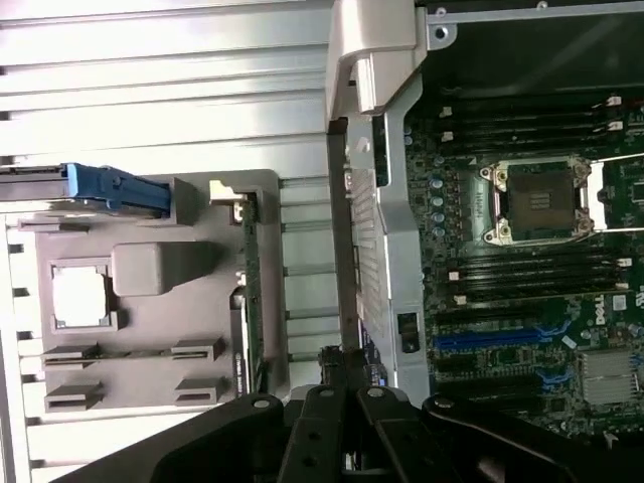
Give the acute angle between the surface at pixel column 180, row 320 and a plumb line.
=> ~88°
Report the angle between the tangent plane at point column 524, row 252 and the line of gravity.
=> ~88°
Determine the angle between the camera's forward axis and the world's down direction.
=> ~1°
